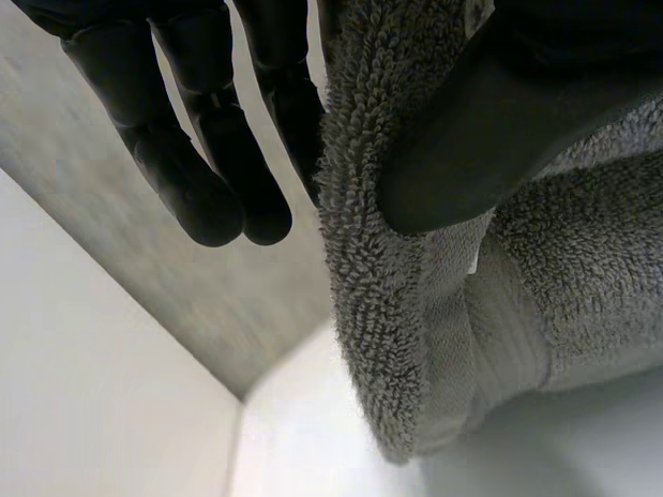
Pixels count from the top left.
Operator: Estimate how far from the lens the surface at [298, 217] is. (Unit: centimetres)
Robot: 63.4 centimeters
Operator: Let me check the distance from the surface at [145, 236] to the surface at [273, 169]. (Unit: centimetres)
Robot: 21.2 centimeters
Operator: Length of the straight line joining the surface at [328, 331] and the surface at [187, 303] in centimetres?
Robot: 22.3 centimeters
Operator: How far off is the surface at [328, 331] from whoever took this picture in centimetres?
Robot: 59.1 centimeters
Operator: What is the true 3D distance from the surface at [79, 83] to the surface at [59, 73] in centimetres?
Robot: 2.6 centimeters
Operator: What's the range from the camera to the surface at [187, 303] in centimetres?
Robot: 64.1 centimeters
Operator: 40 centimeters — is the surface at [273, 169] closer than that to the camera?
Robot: No
